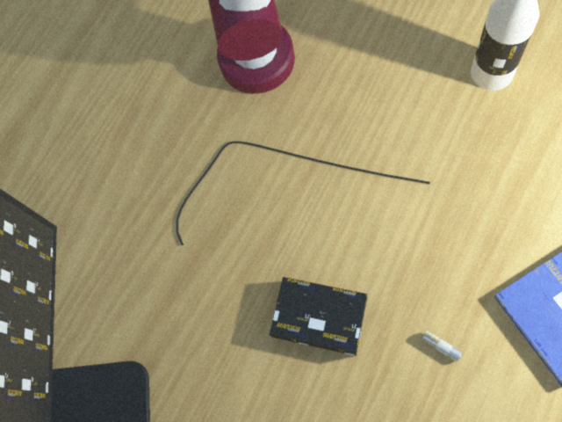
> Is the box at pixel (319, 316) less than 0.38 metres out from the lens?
No.
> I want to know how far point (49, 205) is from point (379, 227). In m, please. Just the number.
0.483
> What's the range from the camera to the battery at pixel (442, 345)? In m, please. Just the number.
0.781
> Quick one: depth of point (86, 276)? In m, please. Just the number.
0.884
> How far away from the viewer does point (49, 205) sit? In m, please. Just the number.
0.928
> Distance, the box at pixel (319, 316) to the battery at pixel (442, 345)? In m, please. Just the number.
0.157
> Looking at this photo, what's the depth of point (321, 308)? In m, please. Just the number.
0.803
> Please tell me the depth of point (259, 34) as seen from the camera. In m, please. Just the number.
0.825
